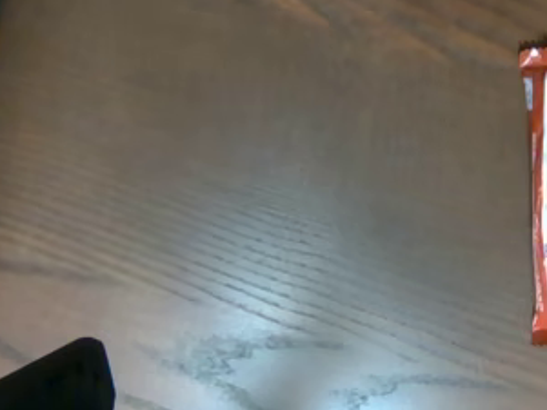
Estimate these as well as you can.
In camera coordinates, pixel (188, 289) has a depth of 381mm.
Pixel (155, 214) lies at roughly 377mm from the camera.
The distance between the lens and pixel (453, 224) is 346mm.
